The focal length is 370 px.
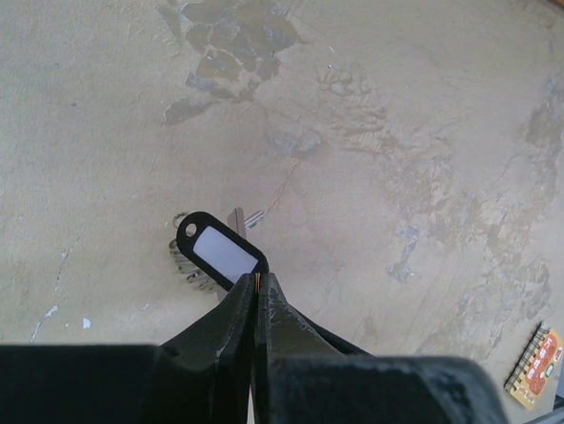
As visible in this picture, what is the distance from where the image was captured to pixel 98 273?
237 mm

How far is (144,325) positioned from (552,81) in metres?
0.491

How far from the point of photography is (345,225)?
322 millimetres

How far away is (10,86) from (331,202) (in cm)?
22.7

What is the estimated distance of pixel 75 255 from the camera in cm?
22.9

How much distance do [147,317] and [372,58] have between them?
0.265m

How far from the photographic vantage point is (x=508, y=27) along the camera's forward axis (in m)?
0.375

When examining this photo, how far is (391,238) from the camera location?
34.9 centimetres

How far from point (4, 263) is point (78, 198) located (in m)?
0.055

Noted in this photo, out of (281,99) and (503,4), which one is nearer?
(281,99)

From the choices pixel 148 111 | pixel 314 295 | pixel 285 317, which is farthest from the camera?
pixel 314 295

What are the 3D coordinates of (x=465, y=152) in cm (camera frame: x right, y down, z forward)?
(18.5, -6.0, 37.6)

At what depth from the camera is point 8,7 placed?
196mm

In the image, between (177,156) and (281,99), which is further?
(281,99)

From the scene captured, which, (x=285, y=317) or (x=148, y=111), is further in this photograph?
(x=148, y=111)

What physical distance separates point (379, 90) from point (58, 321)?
0.966 feet

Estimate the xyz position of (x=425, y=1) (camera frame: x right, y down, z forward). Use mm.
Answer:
(125, -182, 323)

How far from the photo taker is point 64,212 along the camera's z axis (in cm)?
22.3

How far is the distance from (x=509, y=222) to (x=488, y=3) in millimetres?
233

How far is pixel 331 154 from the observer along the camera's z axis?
304 mm

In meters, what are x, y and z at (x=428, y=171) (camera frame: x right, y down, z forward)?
(0.140, -0.038, 0.357)

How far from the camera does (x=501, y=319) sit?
0.455m

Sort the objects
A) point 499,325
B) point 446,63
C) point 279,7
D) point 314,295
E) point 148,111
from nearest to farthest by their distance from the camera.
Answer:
point 148,111 < point 279,7 < point 314,295 < point 446,63 < point 499,325
